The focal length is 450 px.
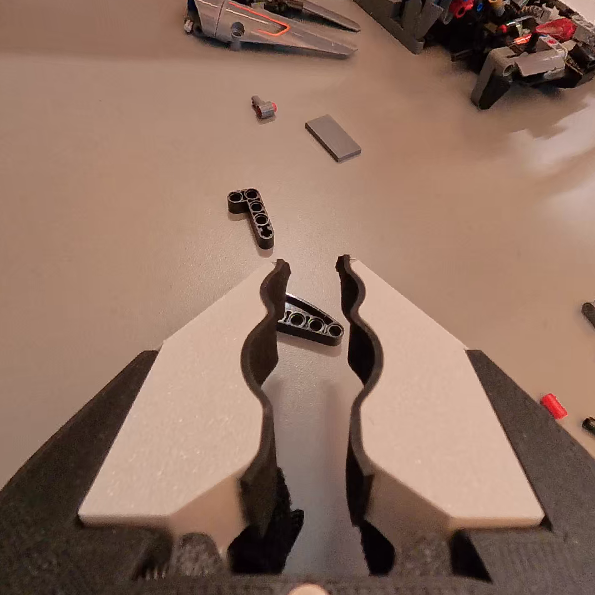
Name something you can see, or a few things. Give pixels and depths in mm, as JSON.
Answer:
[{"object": "black L-shaped beam", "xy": [253, 214], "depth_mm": 209}, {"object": "small grey connector", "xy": [265, 107], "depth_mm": 249}, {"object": "grey table", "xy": [41, 176], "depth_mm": 221}, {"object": "grey wedge panel assembly", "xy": [265, 19], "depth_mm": 277}, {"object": "small black curved beam", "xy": [309, 323], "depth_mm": 181}, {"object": "grey flat tile", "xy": [333, 137], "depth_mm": 247}]

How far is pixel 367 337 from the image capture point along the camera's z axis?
0.098 meters

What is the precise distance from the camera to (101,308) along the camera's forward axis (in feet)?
0.614

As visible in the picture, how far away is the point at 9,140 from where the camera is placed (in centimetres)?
23.1

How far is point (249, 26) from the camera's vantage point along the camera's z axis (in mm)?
276

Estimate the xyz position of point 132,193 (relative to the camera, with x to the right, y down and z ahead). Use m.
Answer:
(-0.079, -0.050, 0.220)

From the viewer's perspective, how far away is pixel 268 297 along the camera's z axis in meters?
0.114

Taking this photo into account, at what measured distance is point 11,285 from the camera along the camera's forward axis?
190 mm

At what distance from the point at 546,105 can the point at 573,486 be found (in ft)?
0.947

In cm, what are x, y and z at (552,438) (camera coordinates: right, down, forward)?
(4.3, 2.4, 7.3)

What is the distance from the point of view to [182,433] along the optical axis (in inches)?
2.97

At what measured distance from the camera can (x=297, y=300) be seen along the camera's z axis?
0.187m
